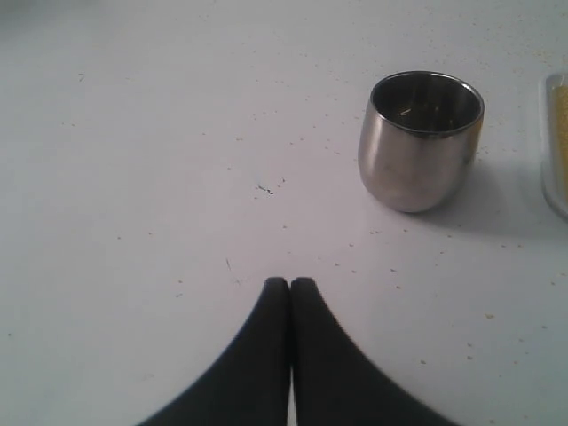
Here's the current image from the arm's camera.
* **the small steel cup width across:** 0.069 meters
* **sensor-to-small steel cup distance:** 0.304 meters
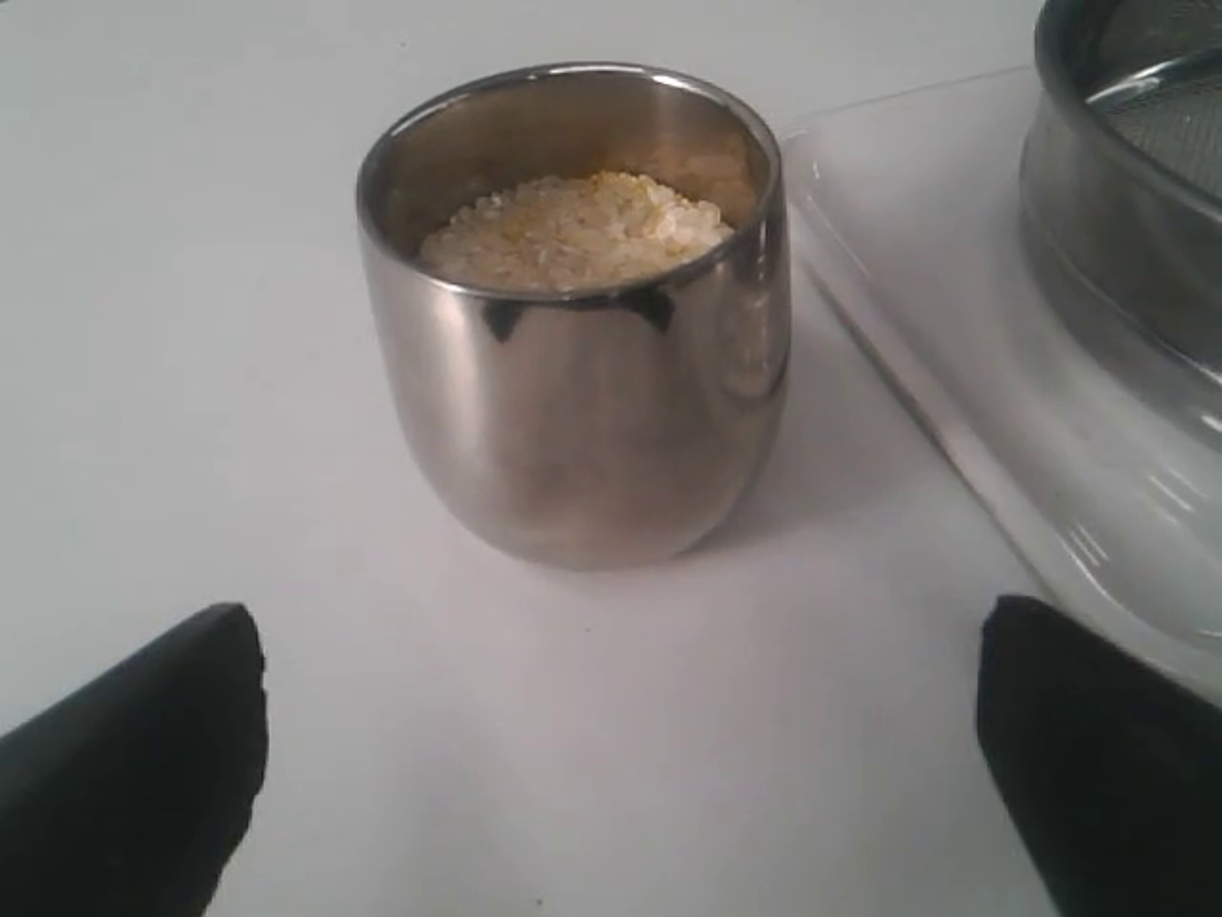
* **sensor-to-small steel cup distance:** 0.146 meters
